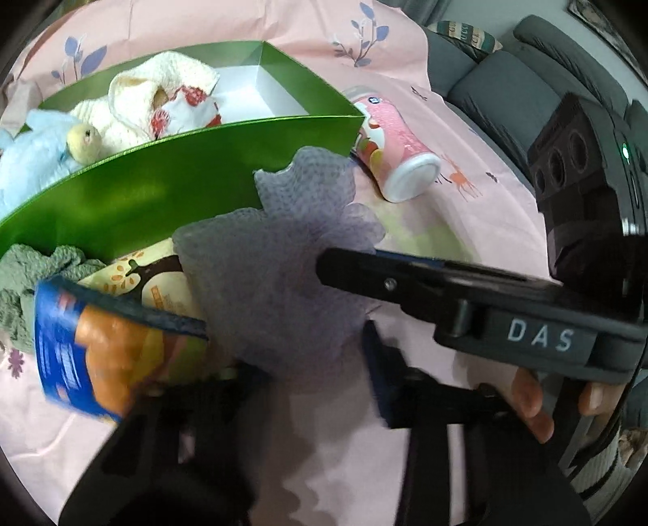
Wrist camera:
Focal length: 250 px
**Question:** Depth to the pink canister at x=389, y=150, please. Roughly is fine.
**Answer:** ~171mm

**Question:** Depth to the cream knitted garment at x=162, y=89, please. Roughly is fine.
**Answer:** ~124mm

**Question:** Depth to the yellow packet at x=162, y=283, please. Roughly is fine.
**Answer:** ~95mm

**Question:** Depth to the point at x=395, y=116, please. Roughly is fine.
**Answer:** ~180mm

